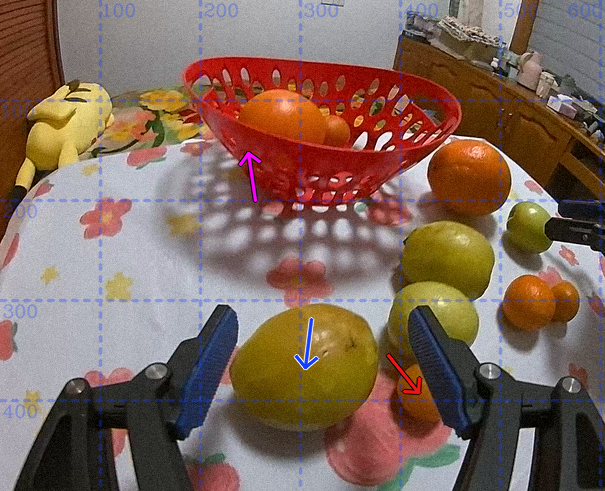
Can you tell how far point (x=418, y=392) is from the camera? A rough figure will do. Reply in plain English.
The photo places point (x=418, y=392) at a depth of 136 millimeters.
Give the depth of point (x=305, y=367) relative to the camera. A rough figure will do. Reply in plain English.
The distance between the lens and point (x=305, y=367) is 114 millimeters.
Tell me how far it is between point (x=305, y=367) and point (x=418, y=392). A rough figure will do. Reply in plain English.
Point (x=305, y=367) and point (x=418, y=392) sit about 68 millimeters from each other.
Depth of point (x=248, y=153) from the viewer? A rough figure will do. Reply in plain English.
By my estimate, point (x=248, y=153) is 198 millimeters from the camera.
